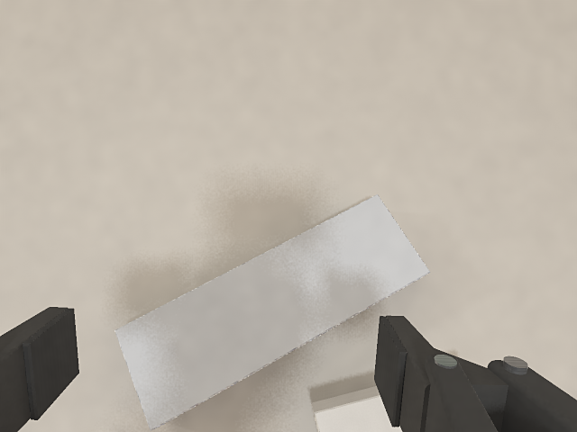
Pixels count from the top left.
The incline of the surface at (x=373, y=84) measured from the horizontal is 0°.
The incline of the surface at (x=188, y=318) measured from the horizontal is 0°.
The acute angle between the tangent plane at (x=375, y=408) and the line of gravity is 90°.
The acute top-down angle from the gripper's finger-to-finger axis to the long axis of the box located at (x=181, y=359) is 29°.
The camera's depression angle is 70°.
